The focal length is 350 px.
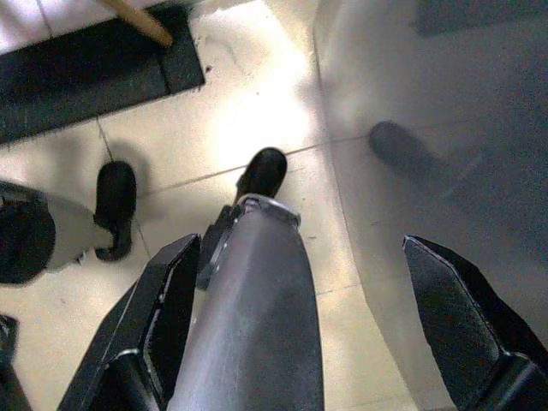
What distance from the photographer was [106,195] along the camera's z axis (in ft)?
2.03

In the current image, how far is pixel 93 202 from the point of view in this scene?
2.156ft

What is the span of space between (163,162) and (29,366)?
1.739ft

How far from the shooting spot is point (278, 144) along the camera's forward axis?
61.9 centimetres

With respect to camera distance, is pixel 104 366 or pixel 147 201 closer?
pixel 104 366

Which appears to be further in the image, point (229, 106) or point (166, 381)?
point (229, 106)

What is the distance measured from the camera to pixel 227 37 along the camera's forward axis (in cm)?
58.9

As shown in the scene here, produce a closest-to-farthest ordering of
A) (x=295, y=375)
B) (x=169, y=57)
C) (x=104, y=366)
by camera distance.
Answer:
(x=104, y=366)
(x=295, y=375)
(x=169, y=57)

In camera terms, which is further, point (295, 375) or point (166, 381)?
point (295, 375)

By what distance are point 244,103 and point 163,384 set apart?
574mm

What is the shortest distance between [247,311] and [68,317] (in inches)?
27.56

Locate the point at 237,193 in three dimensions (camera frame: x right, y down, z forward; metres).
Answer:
(-0.067, -0.012, 0.634)

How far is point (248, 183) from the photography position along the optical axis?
0.60 m

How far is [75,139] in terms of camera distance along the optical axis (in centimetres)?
63.9

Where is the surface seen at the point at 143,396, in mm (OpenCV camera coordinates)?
(-27, 40, 70)

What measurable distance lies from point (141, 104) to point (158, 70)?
6.8 centimetres

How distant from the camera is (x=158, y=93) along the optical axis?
60.5 centimetres

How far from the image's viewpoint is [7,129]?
0.62 metres

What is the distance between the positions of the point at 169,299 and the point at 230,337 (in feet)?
0.25

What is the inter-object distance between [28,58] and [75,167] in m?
0.20

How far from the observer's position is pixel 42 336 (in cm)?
70.8

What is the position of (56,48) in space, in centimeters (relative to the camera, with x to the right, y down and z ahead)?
(-37.2, -25.7, 58.8)

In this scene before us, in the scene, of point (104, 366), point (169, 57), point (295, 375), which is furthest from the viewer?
point (169, 57)
